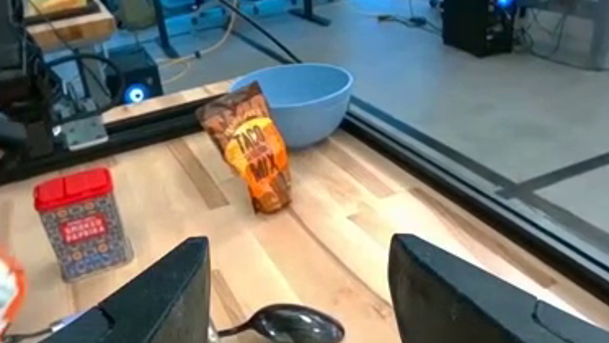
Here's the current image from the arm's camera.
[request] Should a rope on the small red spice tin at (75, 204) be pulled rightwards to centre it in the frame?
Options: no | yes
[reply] yes
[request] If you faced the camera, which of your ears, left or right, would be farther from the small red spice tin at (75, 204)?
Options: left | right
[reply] left
